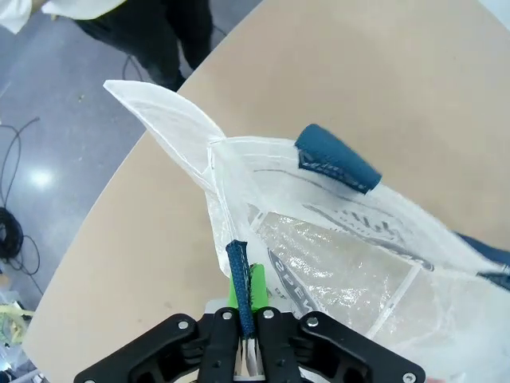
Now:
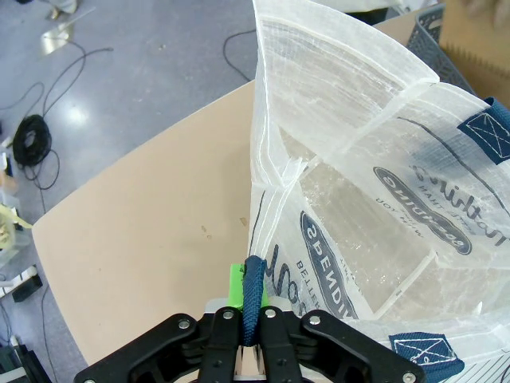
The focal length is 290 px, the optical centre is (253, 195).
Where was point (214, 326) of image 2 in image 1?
on the gripper
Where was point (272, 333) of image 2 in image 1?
on the gripper
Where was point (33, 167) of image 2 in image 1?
[16, 257]
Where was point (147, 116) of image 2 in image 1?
[92, 172]
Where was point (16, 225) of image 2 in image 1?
[23, 316]
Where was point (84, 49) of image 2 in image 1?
[14, 128]
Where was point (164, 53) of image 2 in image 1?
[85, 102]
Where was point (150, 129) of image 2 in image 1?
[99, 183]
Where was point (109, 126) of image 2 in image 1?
[64, 194]
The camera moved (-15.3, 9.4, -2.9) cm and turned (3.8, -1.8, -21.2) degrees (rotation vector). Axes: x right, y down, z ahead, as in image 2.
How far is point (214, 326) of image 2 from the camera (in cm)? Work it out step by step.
Same point in image 1: it moves with the camera, so can't triangulate
Estimated depth ≈ 9.7 cm
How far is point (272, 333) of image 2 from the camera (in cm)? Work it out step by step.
Same point in image 1: it moves with the camera, so can't triangulate
Estimated depth ≈ 9.3 cm
